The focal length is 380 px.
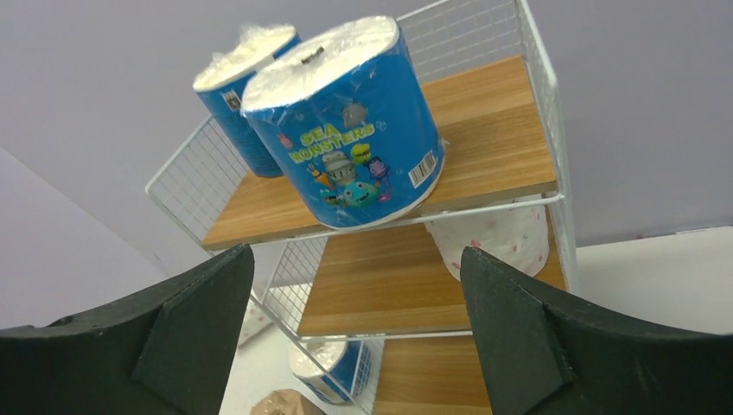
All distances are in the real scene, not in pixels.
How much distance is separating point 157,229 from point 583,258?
84.2 centimetres

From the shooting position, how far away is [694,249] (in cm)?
55.9

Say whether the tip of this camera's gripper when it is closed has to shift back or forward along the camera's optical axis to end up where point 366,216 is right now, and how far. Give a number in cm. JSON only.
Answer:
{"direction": "forward", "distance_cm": 9.8}

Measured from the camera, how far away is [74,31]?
1.697ft

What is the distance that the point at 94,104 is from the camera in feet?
1.957

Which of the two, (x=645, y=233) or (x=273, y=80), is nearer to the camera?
(x=273, y=80)

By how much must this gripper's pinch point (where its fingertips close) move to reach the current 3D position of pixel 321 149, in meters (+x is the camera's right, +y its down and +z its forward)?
(-0.021, -0.051, 0.064)

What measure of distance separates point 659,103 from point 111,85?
0.762 meters

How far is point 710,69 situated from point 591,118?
121mm

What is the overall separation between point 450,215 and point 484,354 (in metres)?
0.140

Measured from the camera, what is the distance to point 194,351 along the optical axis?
9.7 cm

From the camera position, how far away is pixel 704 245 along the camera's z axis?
21.97 inches

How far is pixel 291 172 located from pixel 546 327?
7.22 inches

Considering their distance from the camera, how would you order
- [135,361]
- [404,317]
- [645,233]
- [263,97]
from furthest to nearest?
[645,233] > [404,317] > [263,97] > [135,361]

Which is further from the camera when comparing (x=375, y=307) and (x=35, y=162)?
(x=35, y=162)

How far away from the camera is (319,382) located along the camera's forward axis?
1.853 ft

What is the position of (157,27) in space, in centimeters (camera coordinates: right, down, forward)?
(-27.8, -24.2, 50.1)

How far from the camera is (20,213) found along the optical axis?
69.1 centimetres

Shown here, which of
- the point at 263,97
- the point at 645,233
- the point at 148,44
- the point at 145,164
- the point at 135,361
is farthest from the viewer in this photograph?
the point at 145,164

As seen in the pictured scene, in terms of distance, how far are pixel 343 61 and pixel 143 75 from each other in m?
0.483

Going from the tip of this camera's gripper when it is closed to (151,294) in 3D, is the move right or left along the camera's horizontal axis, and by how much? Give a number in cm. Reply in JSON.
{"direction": "left", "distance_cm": 4.9}

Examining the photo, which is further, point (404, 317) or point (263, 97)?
point (404, 317)

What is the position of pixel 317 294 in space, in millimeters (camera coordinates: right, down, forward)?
(-58, 109, 468)

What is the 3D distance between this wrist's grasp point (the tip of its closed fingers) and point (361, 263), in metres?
0.329

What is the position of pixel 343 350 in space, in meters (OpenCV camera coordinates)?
(-0.031, 0.219, 0.572)

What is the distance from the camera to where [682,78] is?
430 millimetres

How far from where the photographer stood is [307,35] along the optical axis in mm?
482
